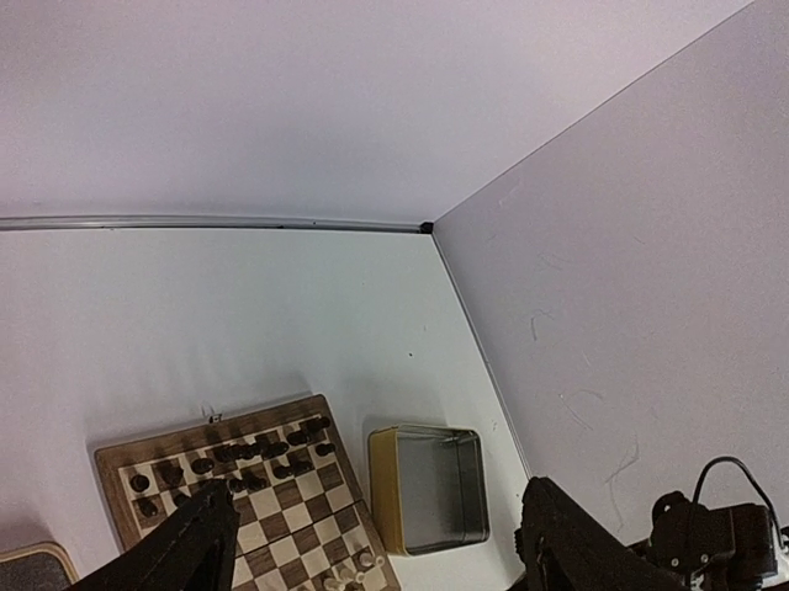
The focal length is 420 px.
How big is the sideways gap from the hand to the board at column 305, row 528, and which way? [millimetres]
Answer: left 88 millimetres
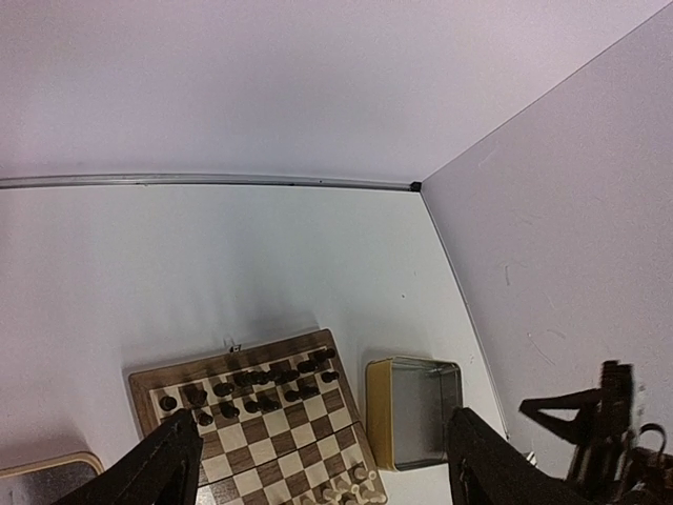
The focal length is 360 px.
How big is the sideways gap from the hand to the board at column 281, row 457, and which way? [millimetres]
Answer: left 56 millimetres
